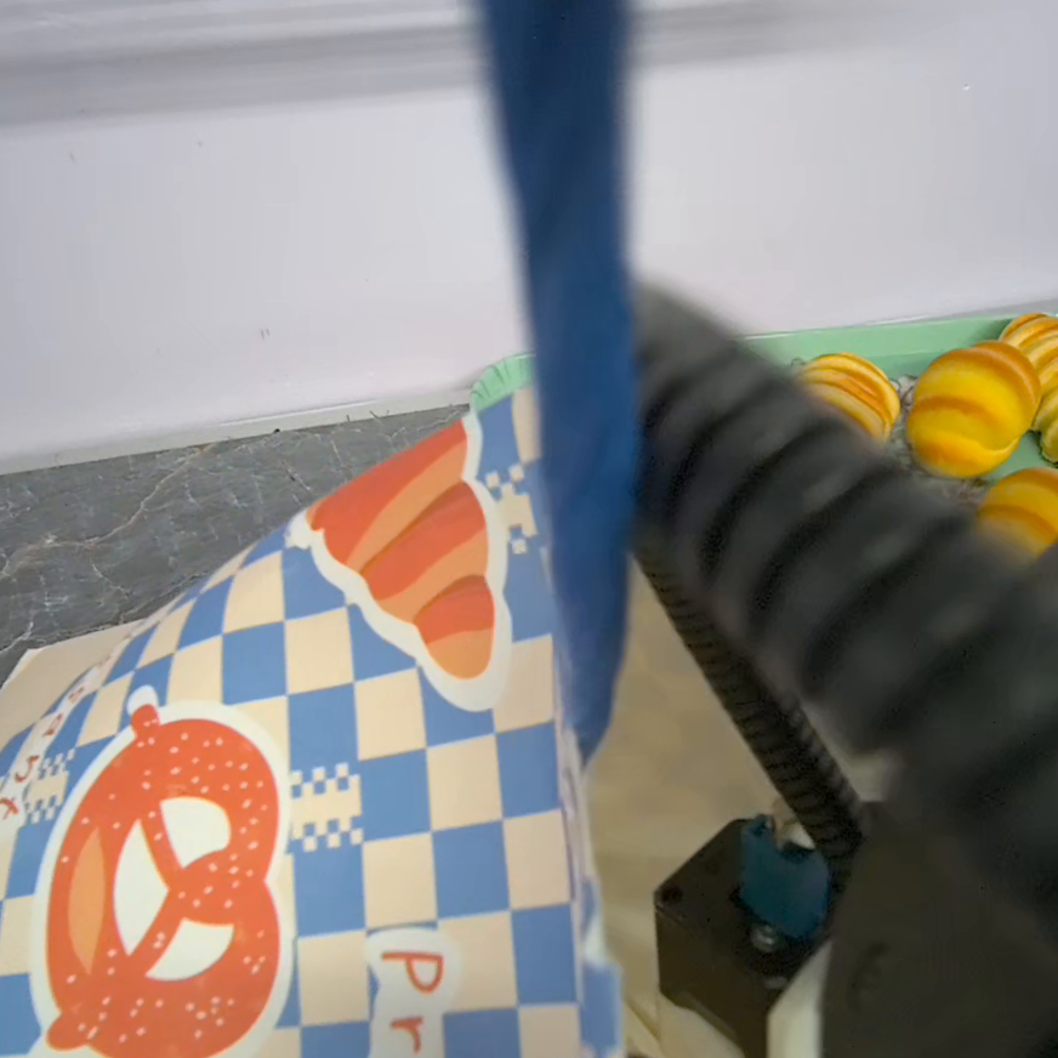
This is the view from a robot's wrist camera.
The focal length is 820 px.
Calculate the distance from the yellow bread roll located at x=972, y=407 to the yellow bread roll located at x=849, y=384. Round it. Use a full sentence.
The distance from the yellow bread roll located at x=972, y=407 to the yellow bread roll located at x=849, y=384 is 0.07 meters.
